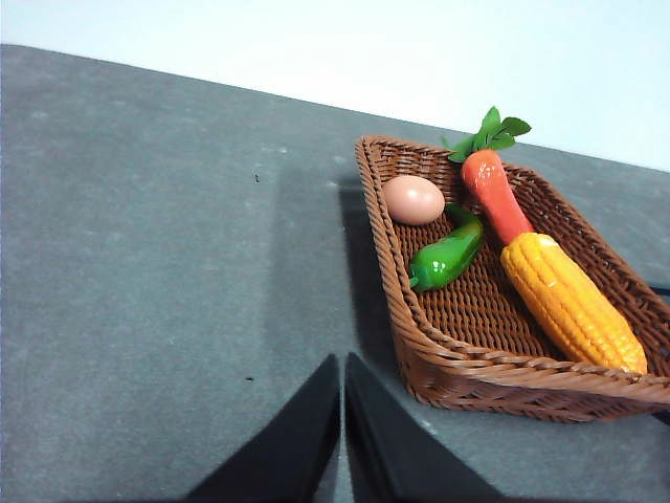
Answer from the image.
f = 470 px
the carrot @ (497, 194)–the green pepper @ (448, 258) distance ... 12 cm.
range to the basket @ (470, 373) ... 22 cm.
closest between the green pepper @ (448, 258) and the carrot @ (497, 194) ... The green pepper.
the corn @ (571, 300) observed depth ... 32 cm.
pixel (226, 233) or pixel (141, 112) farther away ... Pixel (141, 112).
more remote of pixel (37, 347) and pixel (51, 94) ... Pixel (51, 94).
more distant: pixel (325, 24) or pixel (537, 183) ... Pixel (325, 24).
